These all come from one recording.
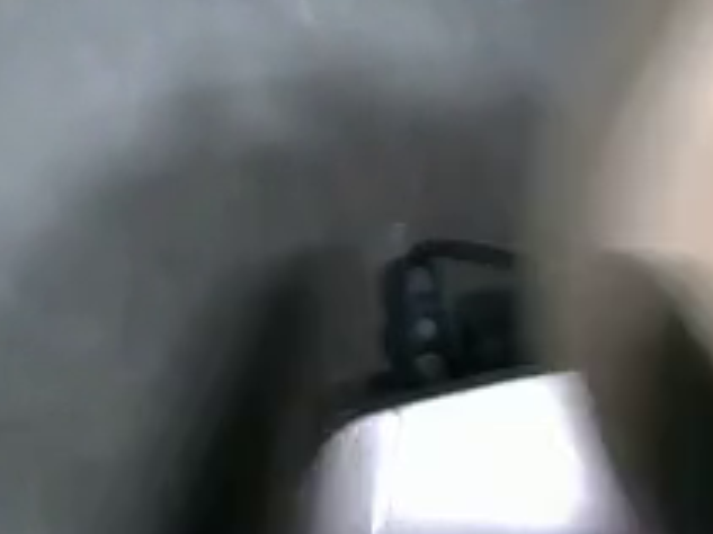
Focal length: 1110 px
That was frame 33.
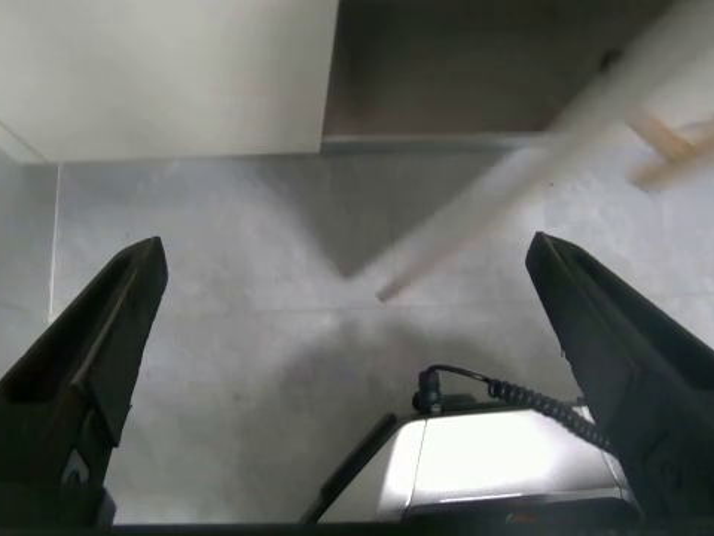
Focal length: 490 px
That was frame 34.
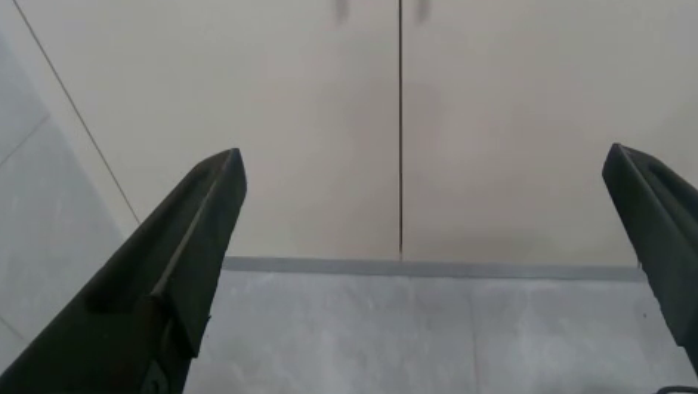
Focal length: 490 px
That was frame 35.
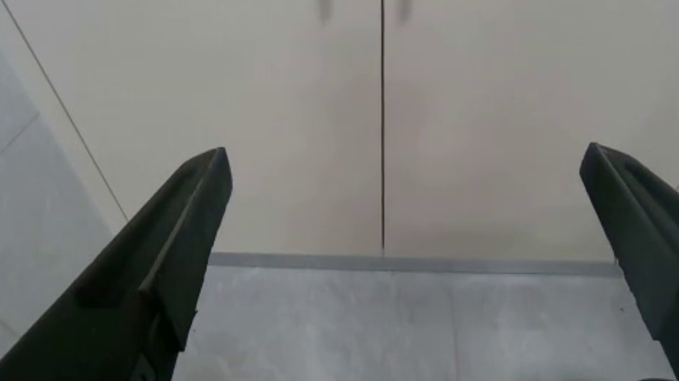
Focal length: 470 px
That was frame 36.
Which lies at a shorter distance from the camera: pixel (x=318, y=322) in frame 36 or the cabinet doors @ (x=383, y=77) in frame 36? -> The cabinet doors @ (x=383, y=77) in frame 36.
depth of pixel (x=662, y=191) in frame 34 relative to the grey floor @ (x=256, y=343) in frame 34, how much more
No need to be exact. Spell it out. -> Fourteen centimetres.
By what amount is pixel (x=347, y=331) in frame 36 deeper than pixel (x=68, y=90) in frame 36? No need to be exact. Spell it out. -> Twenty-two centimetres.
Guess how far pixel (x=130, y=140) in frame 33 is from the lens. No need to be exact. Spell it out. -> Sixty-two centimetres.
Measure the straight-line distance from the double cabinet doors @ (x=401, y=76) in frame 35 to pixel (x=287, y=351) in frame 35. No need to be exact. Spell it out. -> Forty-nine centimetres.
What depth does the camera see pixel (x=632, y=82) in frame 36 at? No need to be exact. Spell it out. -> Forty-nine centimetres.
